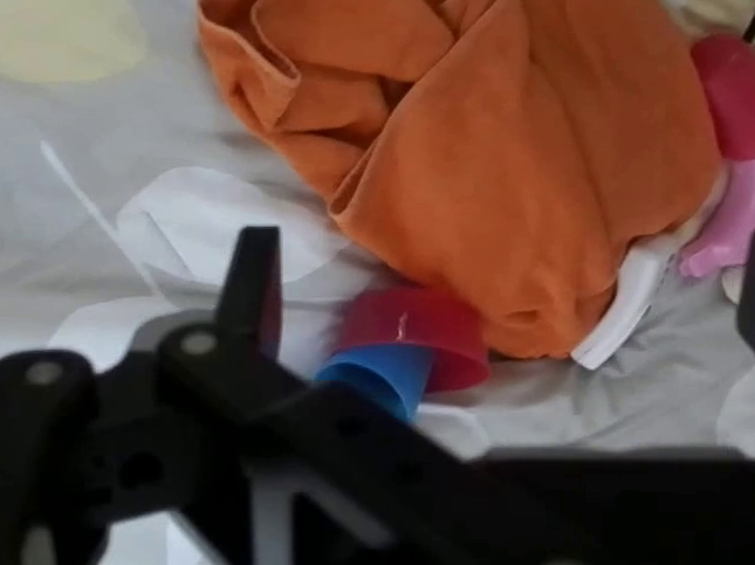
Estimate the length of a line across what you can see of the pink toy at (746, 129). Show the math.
True size ≈ 15.6 cm
Endpoints: (738, 265), (751, 48)
Size in pixels = √((751 - 738)² + (265 - 48)²) = 217 px
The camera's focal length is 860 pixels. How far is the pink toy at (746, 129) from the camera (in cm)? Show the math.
Depth = focal length · true size / size in pixels = 860 · 15.6 / 217 = 61.8 cm
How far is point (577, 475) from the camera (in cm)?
9.3
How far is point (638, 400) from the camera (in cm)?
64.6
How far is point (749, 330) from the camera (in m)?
0.158
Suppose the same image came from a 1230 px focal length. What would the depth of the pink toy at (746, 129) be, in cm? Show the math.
Depth = focal length · true size / size in pixels = 1230 · 15.6 / 217 = 88.4 cm
